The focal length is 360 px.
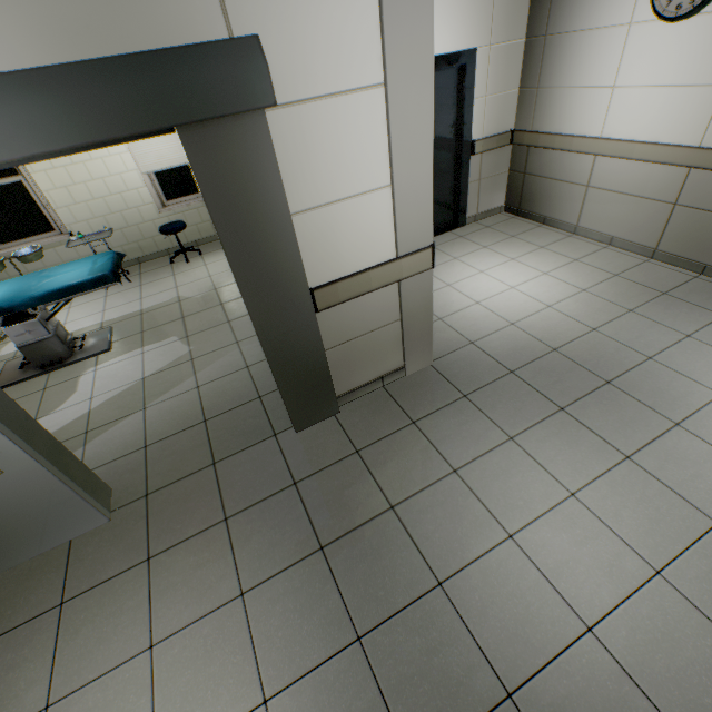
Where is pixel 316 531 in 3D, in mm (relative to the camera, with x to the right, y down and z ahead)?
(-250, 1109, 2254)

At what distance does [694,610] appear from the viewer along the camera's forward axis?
67.6 inches

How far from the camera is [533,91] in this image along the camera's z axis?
15.0ft

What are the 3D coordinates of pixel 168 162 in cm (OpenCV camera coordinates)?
(-297, -305, 563)

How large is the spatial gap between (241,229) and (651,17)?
4.45 m

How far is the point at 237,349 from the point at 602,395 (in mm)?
3397

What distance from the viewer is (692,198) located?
3.58 metres

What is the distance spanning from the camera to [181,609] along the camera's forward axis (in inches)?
79.6

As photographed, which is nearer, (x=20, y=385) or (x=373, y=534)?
(x=373, y=534)

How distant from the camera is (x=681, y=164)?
11.5 ft

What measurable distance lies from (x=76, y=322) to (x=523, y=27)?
6879 millimetres

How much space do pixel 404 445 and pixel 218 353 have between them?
7.62ft

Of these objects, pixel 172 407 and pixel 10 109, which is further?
pixel 172 407

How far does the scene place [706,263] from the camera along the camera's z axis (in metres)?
3.68

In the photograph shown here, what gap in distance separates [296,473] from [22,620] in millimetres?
1750

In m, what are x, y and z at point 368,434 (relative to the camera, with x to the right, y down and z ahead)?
(0.10, 0.61, 2.77)

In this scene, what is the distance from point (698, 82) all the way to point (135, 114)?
4627mm

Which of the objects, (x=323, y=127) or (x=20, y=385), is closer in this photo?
(x=323, y=127)

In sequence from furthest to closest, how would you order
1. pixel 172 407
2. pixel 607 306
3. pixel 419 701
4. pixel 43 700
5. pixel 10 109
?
pixel 607 306 → pixel 172 407 → pixel 43 700 → pixel 419 701 → pixel 10 109

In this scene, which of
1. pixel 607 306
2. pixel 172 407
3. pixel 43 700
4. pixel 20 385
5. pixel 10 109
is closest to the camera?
pixel 10 109

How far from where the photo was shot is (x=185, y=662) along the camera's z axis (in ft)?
6.01

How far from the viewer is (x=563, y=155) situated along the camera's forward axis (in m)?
4.56

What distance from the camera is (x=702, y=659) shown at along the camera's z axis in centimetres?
159
